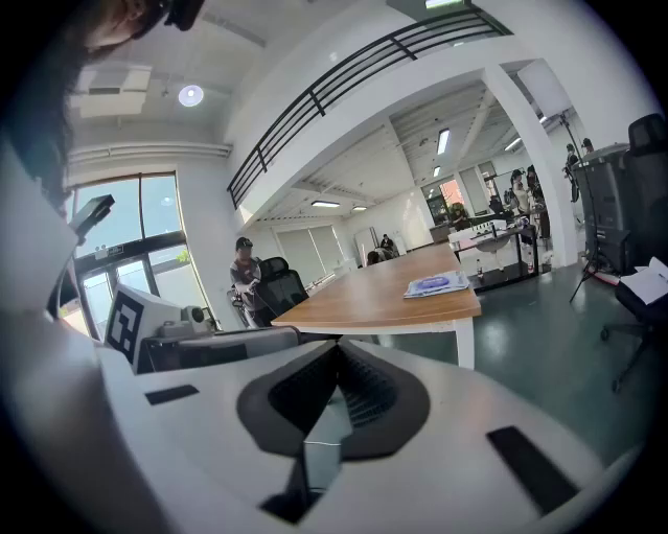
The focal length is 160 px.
the point at (x=232, y=183) z distance from camera (meters): 3.42
the point at (x=360, y=221) range from camera (meters): 6.29
depth reading for the point at (x=226, y=189) (meters): 3.52
depth difference (the point at (x=325, y=183) farther than the point at (x=482, y=242)) (meters): 2.11
camera-nearest of the point at (x=428, y=242) and the point at (x=296, y=134): point at (x=296, y=134)
3D dist the point at (x=428, y=242) to the point at (x=232, y=183) (meters): 6.65
3D dist the point at (x=325, y=183) to the point at (x=226, y=189) (meters): 2.71
